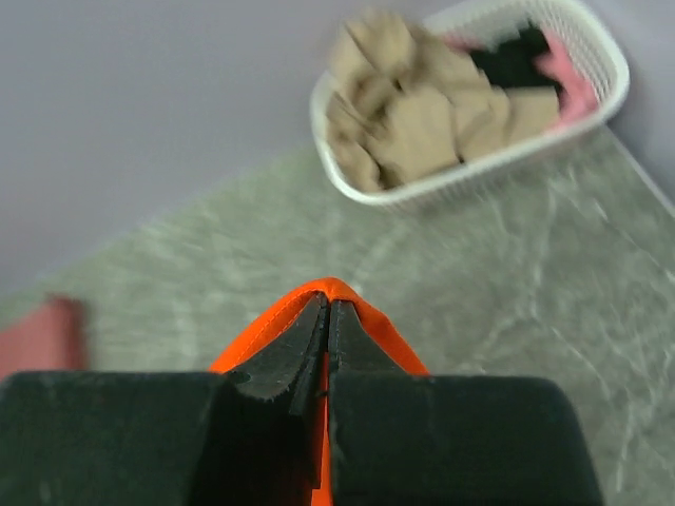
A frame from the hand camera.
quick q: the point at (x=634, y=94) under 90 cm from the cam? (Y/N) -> Y
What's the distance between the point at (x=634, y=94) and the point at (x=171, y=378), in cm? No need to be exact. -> ~60 cm
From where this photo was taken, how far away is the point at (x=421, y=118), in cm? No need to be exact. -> 50 cm, roughly.
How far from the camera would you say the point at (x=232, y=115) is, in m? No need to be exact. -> It's about 0.59 m away.
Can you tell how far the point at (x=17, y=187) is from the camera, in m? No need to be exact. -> The depth is 0.58 m.
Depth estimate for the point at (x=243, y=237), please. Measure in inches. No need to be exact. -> It's roughly 25 in from the lens.
